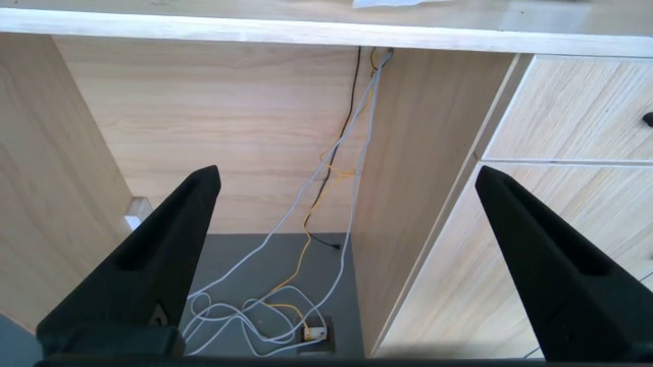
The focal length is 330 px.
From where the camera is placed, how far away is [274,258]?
1215 millimetres

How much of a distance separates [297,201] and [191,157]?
36.3 centimetres

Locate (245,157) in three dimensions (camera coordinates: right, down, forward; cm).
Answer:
(-24.6, -10.6, 101.7)

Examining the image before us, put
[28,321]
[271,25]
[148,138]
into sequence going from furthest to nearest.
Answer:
[148,138]
[28,321]
[271,25]

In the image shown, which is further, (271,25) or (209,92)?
(209,92)

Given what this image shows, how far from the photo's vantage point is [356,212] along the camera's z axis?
114.5 cm

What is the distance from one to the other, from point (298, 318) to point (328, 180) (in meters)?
0.446

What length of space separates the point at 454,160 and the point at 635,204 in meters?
0.257

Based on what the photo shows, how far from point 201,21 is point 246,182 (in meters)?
0.849

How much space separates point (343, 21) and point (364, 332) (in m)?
0.947

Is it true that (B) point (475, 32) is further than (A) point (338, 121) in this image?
No

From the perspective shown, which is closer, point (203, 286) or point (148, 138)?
point (148, 138)

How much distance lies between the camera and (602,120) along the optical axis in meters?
0.362

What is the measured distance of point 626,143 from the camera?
15.24 inches

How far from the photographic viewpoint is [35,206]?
71.6cm

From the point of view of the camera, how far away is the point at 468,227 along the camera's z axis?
494mm

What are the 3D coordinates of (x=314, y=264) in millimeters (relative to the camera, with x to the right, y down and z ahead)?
(-48, 250, 1204)

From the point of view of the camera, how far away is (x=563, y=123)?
36.3 cm

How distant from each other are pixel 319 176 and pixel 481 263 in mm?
606

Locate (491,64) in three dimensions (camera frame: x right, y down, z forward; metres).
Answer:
(0.173, -0.137, 0.365)

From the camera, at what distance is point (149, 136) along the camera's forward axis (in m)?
0.949

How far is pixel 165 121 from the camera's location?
3.011 feet

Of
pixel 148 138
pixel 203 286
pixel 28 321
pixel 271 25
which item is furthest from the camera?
pixel 203 286
